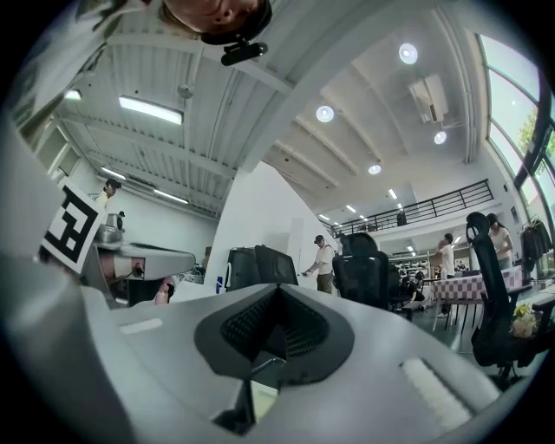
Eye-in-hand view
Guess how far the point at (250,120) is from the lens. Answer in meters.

1.51

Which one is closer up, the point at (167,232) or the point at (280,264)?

point at (280,264)

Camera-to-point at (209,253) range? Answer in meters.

2.50

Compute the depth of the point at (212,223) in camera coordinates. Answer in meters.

4.69

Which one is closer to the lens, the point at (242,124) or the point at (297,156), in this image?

point at (242,124)

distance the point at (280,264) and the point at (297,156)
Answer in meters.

5.71

